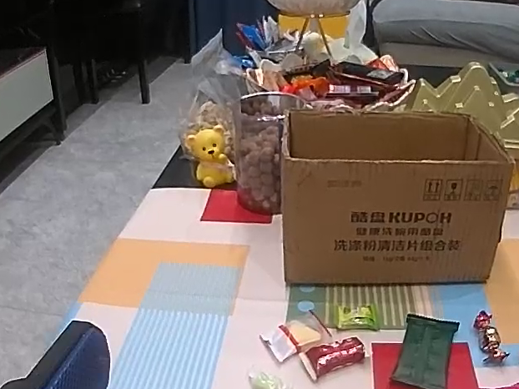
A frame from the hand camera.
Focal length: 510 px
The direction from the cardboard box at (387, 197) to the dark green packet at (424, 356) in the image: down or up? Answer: down
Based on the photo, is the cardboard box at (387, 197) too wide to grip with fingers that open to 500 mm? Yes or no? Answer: no
